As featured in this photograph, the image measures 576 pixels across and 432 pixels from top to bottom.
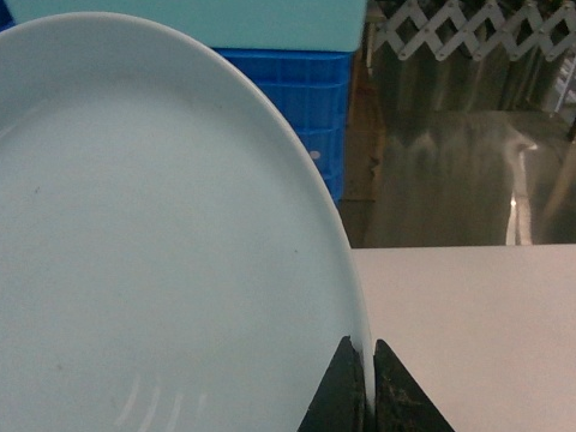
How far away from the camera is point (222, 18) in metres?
0.417

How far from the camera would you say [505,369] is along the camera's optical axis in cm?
41.8

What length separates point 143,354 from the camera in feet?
0.412

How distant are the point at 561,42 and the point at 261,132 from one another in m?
1.374

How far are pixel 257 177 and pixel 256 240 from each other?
0.050 feet

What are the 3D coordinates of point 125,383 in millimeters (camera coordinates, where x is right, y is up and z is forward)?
(-43, -44, 127)

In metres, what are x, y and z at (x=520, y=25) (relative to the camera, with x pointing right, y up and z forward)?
(0.592, 0.486, 1.216)

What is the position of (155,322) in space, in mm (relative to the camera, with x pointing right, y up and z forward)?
(-34, -28, 125)

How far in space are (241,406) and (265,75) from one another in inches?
14.97

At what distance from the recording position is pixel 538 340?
17.37 inches

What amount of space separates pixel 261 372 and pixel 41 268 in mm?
74

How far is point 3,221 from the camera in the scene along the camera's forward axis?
0.485 feet

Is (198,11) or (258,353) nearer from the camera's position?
(258,353)

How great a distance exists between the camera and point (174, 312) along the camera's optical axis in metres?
0.123

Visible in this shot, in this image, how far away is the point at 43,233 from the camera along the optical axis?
0.468 feet

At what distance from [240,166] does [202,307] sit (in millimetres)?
36

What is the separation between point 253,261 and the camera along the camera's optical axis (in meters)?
0.116

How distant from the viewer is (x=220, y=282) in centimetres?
11.9

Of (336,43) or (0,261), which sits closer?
(0,261)

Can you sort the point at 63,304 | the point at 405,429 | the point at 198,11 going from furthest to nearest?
the point at 198,11, the point at 63,304, the point at 405,429

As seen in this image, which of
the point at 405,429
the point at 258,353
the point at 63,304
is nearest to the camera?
the point at 405,429

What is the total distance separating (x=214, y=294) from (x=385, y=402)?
56 millimetres

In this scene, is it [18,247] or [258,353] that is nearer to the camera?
[258,353]
